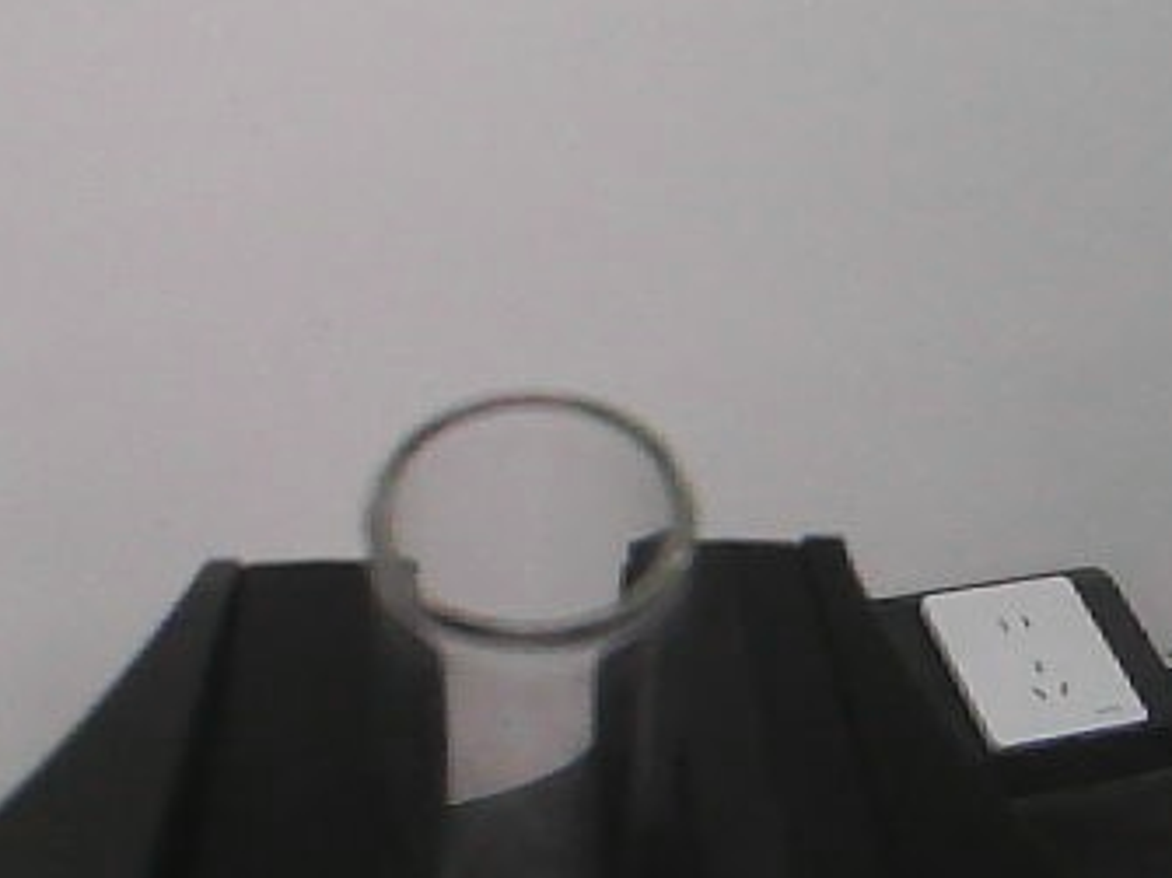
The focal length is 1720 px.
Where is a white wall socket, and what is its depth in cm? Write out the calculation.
Pixel: (1030, 659)
Endpoints: (996, 586), (1071, 736)
Size in the image = sqrt((1071 - 996)**2 + (736 - 586)**2) = 168 px
True size ~ 8.2 cm
Distance from the camera = focal length * true size / size in the image = 1720 * 8.2 / 168 = 84.0 cm
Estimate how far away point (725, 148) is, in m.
0.805
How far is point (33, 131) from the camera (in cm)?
71.0
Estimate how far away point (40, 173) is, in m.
0.715
